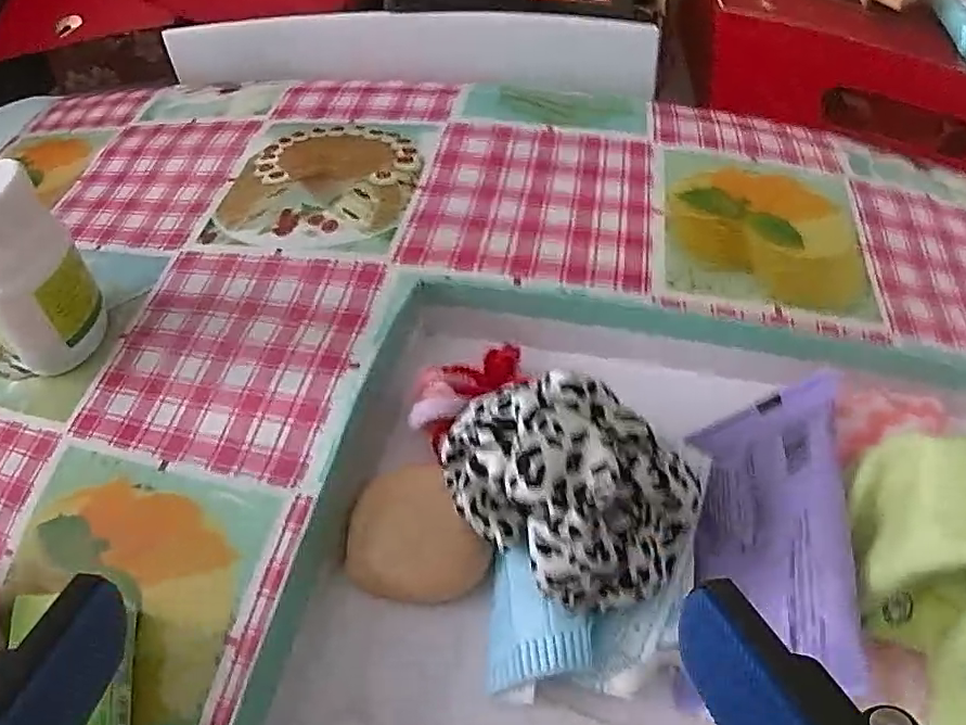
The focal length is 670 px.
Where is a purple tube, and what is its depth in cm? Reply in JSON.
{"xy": [786, 475], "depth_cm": 18.6}
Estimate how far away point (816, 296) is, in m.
0.272
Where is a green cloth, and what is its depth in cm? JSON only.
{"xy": [960, 543], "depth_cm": 12.2}
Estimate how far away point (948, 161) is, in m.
0.374
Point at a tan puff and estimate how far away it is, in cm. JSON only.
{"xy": [411, 551], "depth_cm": 20.9}
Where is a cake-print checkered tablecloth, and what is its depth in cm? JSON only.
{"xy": [525, 205], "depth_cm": 33.4}
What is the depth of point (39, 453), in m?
0.282
